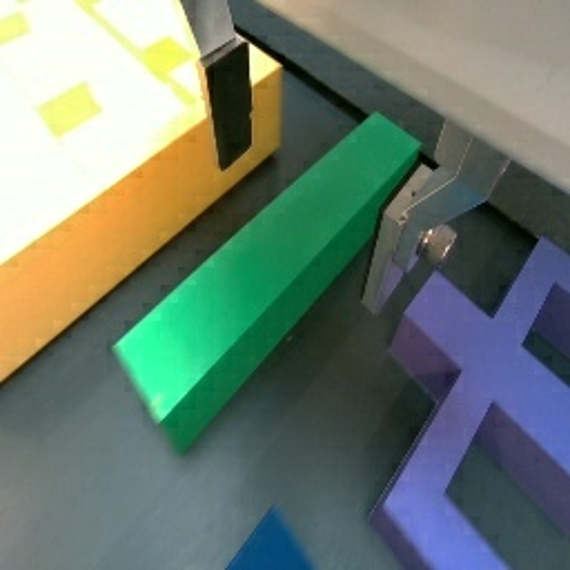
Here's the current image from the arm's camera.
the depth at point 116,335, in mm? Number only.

198

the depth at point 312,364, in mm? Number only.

194

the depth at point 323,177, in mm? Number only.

208

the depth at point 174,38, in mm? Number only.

244

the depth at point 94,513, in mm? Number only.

157

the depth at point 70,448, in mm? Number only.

170

